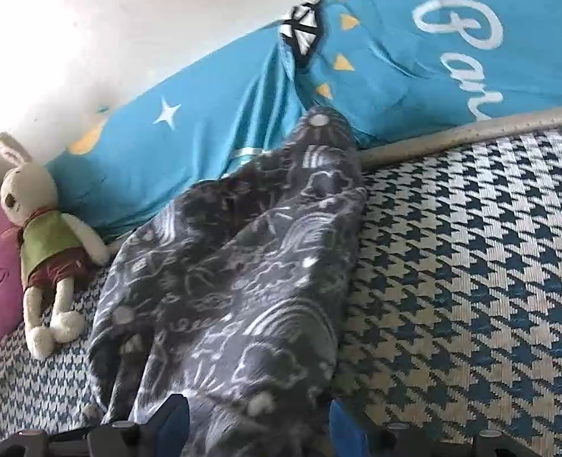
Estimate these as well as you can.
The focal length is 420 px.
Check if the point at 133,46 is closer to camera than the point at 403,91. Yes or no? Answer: no
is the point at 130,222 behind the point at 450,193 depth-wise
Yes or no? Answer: yes
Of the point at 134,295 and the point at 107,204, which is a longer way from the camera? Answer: the point at 107,204
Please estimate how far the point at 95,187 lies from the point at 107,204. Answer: 33 millimeters
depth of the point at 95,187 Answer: 602 millimeters
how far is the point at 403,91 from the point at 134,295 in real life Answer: 314 millimeters
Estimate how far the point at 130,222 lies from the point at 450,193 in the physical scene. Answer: 455 millimeters
